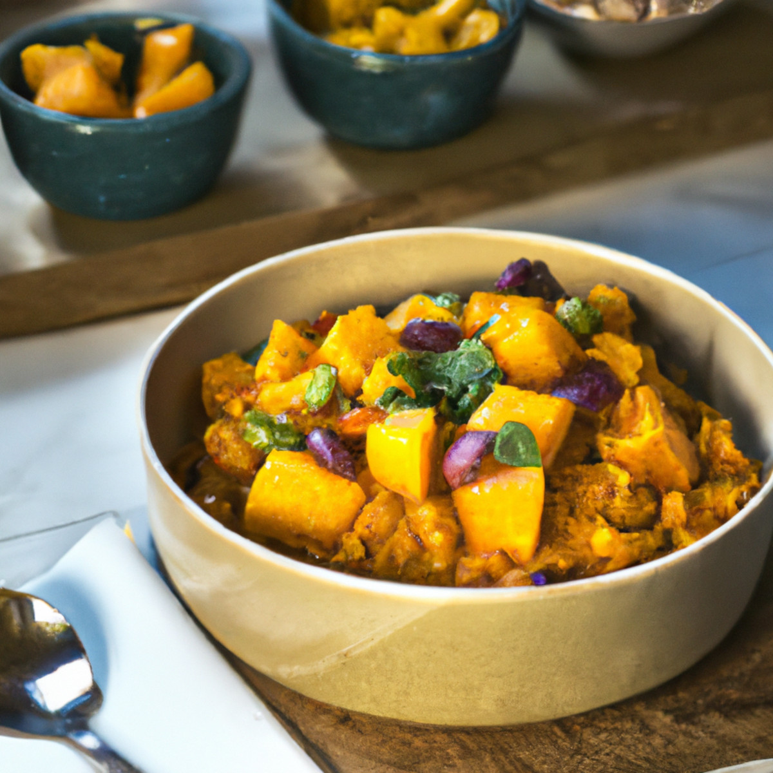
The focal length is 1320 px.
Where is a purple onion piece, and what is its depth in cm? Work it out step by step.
Pixel: (591, 386)
Edge pixels: (553, 389), (621, 384)
Size in the image = √((621 - 553)² + (389 - 384)²) = 68 px
Actual size ≈ 1.8 cm
Depth = focal length · actual size / size in the image = 1320 · 1.8 / 68 = 34.9 cm
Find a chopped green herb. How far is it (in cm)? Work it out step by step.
Pixel: (444, 379)
Edge pixels: (376, 401), (500, 372)
Size in the image = √((500 - 376)² + (401 - 372)²) = 127 px
Actual size ≈ 3.3 cm
Depth = focal length · actual size / size in the image = 1320 · 3.3 / 127 = 34.3 cm
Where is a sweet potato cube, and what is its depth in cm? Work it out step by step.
Pixel: (301, 502)
Edge pixels: (250, 490), (355, 515)
Size in the image = √((355 - 250)² + (515 - 490)²) = 108 px
Actual size ≈ 2.7 cm
Depth = focal length · actual size / size in the image = 1320 · 2.7 / 108 = 33.0 cm
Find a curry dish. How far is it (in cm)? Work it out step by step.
Pixel: (463, 439)
Edge pixels: (185, 448), (760, 467)
Size in the image = √((760 - 185)² + (467 - 448)²) = 575 px
Actual size ≈ 14.6 cm
Depth = focal length · actual size / size in the image = 1320 · 14.6 / 575 = 33.5 cm
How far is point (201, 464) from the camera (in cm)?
35.7
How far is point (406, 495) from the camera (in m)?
0.323
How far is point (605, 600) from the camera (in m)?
0.290
